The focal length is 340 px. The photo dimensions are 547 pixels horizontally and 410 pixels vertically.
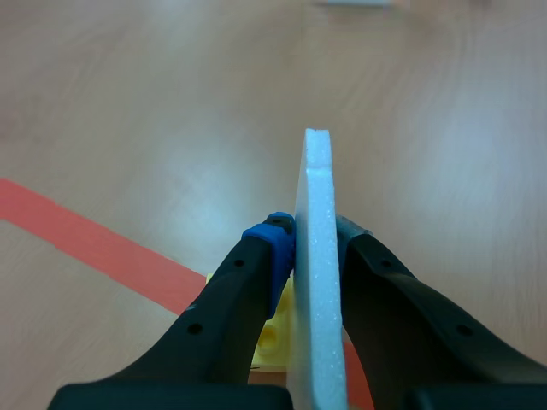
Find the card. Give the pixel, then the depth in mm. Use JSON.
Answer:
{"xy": [314, 248], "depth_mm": 84}

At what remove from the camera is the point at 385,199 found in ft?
0.556

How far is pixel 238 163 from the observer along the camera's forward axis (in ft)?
0.616

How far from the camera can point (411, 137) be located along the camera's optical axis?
0.191m

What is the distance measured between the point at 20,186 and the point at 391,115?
21.9 centimetres

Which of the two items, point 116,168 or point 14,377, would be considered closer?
point 14,377

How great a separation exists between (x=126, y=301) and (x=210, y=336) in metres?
0.101

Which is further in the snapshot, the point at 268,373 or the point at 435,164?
the point at 435,164

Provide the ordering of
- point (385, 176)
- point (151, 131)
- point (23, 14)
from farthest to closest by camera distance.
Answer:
point (23, 14) > point (151, 131) > point (385, 176)

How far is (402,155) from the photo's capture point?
0.184 meters

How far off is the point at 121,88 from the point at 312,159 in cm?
19.3

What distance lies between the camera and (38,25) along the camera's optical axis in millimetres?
286

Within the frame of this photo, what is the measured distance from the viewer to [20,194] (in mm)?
186

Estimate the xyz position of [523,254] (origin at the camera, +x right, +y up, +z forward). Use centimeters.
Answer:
(11.1, -2.0, 15.0)

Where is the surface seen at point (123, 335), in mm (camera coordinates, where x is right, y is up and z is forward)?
(-65, -53, 141)

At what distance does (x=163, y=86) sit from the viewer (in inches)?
9.03

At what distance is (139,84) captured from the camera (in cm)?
23.2

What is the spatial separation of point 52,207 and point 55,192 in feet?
0.035
